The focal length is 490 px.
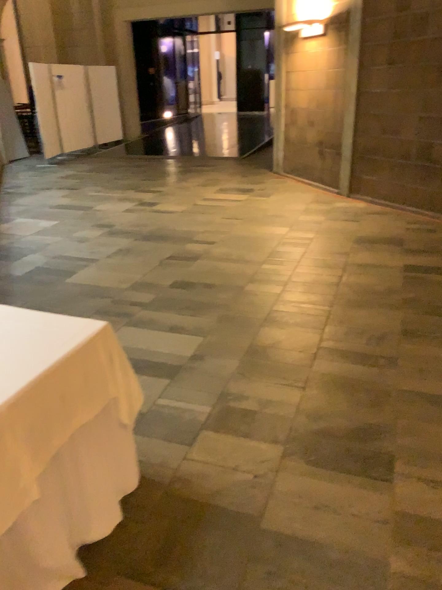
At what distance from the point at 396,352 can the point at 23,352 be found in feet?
7.04

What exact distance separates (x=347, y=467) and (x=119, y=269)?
111 inches

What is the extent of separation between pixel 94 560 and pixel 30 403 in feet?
2.21

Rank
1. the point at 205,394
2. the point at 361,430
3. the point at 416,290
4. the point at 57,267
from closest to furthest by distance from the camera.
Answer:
the point at 361,430 < the point at 205,394 < the point at 416,290 < the point at 57,267

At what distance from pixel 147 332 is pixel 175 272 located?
3.50 ft

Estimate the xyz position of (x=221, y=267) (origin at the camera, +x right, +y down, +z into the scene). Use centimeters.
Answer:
(1, -18, 426)

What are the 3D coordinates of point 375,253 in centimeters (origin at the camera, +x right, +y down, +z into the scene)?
(142, -32, 446)

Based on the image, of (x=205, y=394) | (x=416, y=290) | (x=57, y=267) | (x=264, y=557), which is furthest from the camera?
(x=57, y=267)

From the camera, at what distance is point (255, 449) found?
2.17 m

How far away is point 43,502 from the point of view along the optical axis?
150 centimetres

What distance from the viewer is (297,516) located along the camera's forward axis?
1.82 meters

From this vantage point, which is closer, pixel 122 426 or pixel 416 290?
pixel 122 426

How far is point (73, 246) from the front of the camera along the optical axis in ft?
16.0

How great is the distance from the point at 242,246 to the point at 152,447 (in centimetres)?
283

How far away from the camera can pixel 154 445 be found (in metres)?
2.20

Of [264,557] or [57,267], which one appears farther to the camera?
[57,267]

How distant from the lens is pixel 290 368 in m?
2.77

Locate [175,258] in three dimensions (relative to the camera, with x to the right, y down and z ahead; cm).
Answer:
(-42, -28, 451)

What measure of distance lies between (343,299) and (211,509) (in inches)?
82.7

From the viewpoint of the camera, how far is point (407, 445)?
85.0 inches

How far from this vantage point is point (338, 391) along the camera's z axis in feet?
8.36

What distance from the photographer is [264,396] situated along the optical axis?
2.53m

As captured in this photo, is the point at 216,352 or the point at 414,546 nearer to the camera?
the point at 414,546
